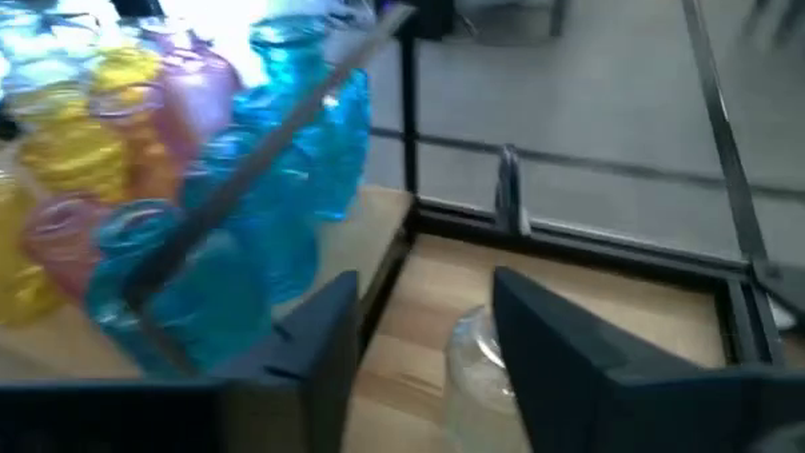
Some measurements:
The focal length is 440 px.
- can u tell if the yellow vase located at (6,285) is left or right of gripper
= left
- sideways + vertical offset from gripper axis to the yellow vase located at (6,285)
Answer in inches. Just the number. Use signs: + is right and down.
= -9.0, 2.7
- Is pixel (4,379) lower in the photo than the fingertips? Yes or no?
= yes
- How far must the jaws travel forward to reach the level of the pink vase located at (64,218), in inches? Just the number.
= 4.2
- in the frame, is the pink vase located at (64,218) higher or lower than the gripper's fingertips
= higher
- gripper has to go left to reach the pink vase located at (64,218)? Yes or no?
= yes
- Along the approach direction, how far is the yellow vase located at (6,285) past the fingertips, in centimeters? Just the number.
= 11.9
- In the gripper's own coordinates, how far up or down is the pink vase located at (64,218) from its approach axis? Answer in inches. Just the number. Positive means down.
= 0.9
